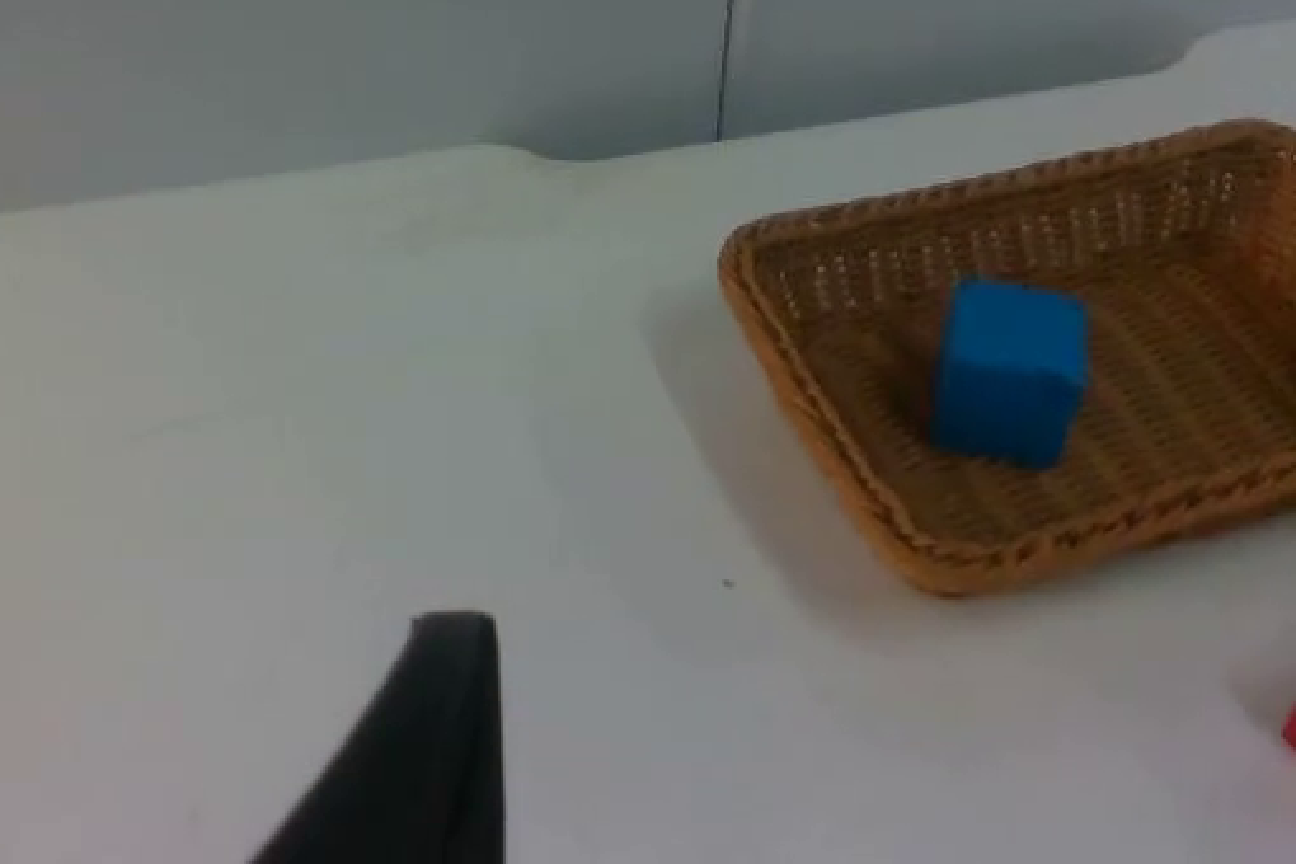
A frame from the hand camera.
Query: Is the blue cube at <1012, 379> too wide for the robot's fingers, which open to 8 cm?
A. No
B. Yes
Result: A
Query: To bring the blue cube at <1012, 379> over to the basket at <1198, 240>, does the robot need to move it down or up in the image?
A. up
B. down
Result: A
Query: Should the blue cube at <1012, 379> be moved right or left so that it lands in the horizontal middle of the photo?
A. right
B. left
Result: B
